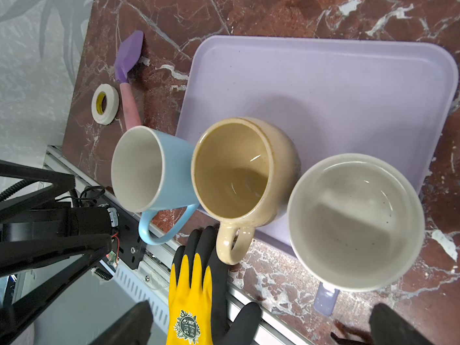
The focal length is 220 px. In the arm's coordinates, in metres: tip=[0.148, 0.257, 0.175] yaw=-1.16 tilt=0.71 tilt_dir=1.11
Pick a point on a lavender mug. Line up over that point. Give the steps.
Lavender mug: pixel (356, 223)
Spot straight below the gripper: (305, 265)
Gap right in the picture ≈ 0.029 m
Gap up in the picture ≈ 0.022 m
Picture right, in the arm's axes = (cos(yaw), sin(yaw)) = (cos(-1.16), sin(-1.16)) = (0.399, -0.917)
Picture up, in the arm's axes = (-sin(yaw), cos(yaw)) = (0.917, 0.399)
Move = gap right * picture right + gap up * picture up = 0.029 * (0.399, -0.917) + 0.022 * (0.917, 0.399) = (0.032, -0.018) m
Goal = tip + move = (0.148, 0.257) + (0.032, -0.018) = (0.180, 0.239) m
Distance to move = sqrt(0.032^2 + (-0.018)^2) = 0.037 m
Lined up to begin with (within 0.02 m)? 0.037 >= 0.02, so no
